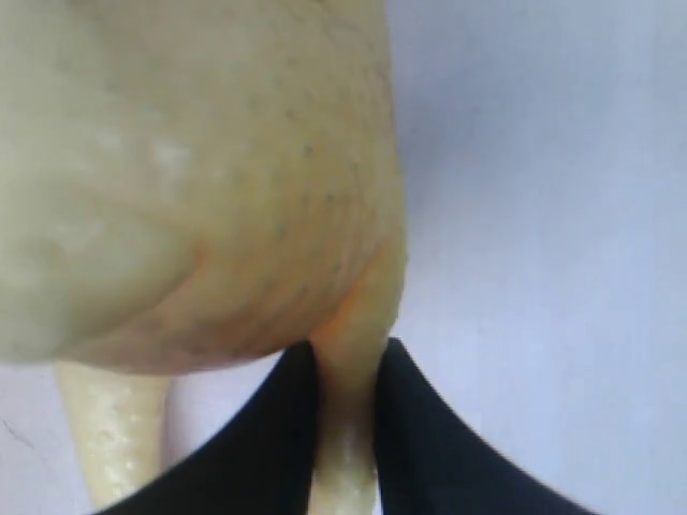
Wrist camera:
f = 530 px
Q: Quick one: depth of pixel column 187, row 452 in centimetres? Answer in JSON.
A: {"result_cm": 15.2}
Q: From the viewpoint of this shot, is pixel column 60, row 429 under 9 cm away? Answer in JSON.
A: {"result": false}
Q: Calculate the distance from pixel column 187, row 452 to pixel column 426, row 454. (Unit: centimetres) Answer in JSON.
A: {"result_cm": 10.2}
